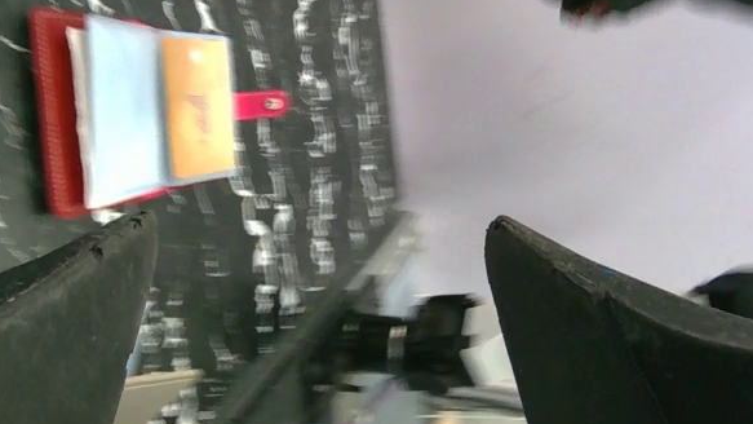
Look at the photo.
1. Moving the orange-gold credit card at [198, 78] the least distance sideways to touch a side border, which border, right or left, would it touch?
left
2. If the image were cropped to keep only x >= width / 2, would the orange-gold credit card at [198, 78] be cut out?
yes
